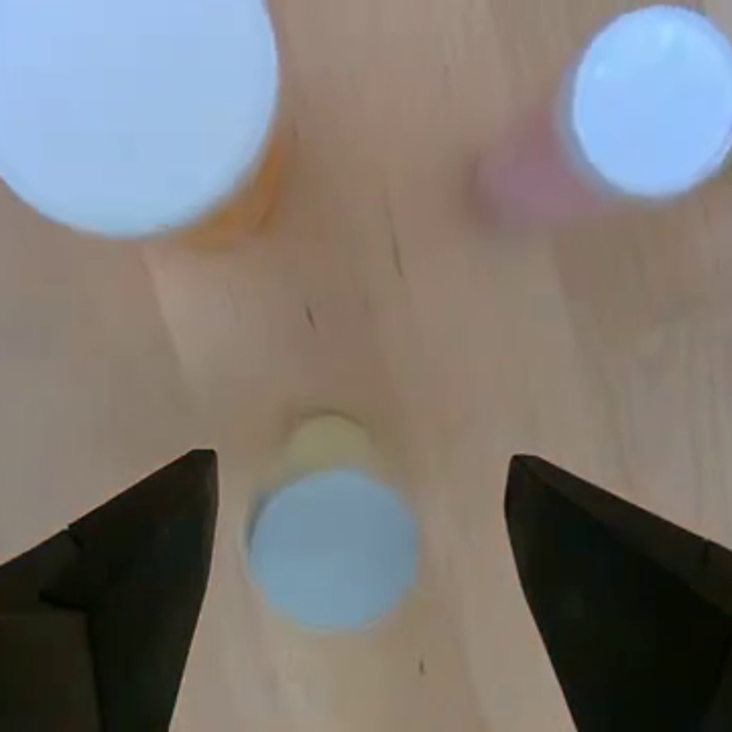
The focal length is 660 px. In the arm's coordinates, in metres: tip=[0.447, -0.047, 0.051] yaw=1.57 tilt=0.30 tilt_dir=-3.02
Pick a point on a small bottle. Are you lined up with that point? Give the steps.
Small bottle: pixel (332, 547)
Where the gripper would land: (365, 487)
Error right in the image ~ -0.006 m
Error up in the image ~ -0.006 m
Image right, in the arm's axes = (cos(yaw), sin(yaw)) = (cos(1.57), sin(1.57)) = (0.001, 1.000)
Image up, in the arm's axes = (-sin(yaw), cos(yaw)) = (-1.000, 0.001)
Move = error right * image right + error up * image up = -0.006 * (0.001, 1.000) + (-0.006) * (-1.000, 0.001) = (0.006, -0.006) m
New position = tip + move = (0.447, -0.047) + (0.006, -0.006) = (0.453, -0.053) m
Length of the move = sqrt(0.006**2 + (-0.006)**2) = 0.008 m
Lined up (within 0.02 m)? 0.008 < 0.02, so yes
